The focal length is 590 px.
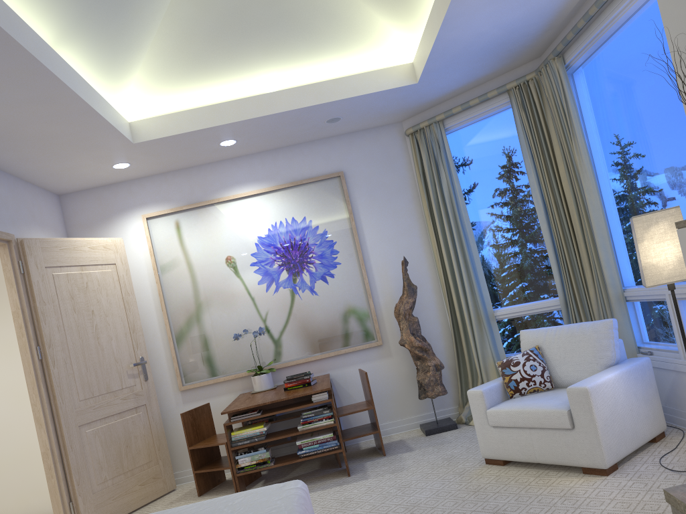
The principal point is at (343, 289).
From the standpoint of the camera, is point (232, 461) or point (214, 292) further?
point (214, 292)

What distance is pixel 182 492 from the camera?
4503mm

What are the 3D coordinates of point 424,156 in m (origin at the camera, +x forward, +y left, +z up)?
(4.76, -0.65, 1.06)

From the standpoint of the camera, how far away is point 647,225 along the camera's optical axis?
2.58m

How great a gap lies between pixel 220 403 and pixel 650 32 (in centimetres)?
384

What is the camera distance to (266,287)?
15.9 feet

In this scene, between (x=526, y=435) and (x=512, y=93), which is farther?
(x=512, y=93)

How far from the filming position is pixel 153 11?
3497 mm

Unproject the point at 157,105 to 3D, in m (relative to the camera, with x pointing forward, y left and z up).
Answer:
(4.11, 1.29, 1.27)

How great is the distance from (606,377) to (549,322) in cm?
135

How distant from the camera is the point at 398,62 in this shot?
4235 millimetres

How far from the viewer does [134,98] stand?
13.2 feet

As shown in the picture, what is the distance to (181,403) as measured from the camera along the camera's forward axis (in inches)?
189

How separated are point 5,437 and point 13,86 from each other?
10.0 ft

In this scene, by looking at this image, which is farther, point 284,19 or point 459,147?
point 459,147

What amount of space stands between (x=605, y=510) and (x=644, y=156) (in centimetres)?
195

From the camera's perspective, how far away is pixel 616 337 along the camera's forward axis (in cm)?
329

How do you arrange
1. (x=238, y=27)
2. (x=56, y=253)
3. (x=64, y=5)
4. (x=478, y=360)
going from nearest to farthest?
1. (x=64, y=5)
2. (x=238, y=27)
3. (x=56, y=253)
4. (x=478, y=360)

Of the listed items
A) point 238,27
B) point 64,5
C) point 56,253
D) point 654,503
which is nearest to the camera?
point 654,503

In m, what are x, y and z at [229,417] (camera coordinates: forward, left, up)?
(4.11, 0.79, -0.89)

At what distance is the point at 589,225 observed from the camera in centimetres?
391

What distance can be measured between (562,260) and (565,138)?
2.73 ft

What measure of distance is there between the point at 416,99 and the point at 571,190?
1.33 meters
